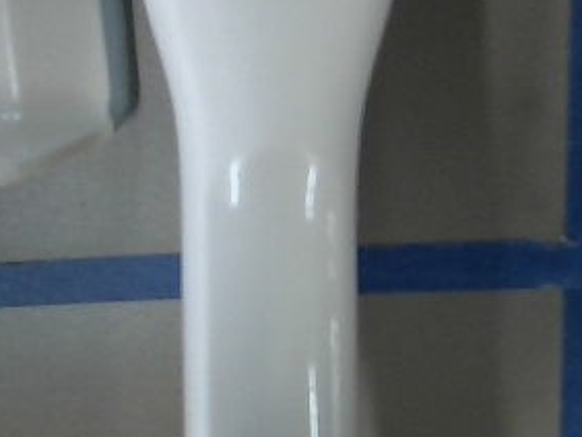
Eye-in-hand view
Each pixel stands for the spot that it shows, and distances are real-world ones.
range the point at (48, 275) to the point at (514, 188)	92mm.
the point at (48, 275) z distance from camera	191mm.
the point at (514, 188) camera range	180mm.
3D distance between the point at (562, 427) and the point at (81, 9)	123mm.
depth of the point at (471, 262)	184mm.
